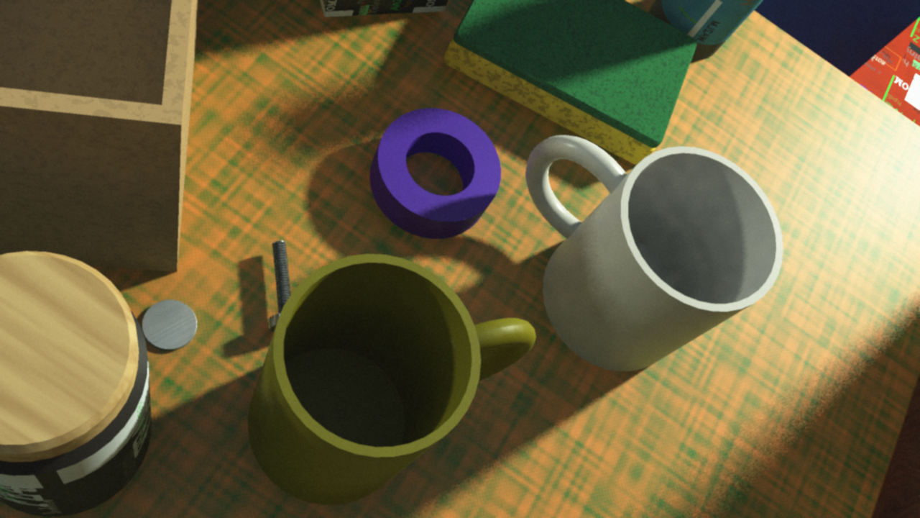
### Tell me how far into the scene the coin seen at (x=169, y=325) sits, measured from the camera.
approx. 14.7 in

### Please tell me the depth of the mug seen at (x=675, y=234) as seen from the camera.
approx. 16.9 in

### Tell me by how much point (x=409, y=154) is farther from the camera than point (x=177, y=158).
approx. 5.4 in

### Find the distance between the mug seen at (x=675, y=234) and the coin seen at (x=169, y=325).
approx. 8.9 in

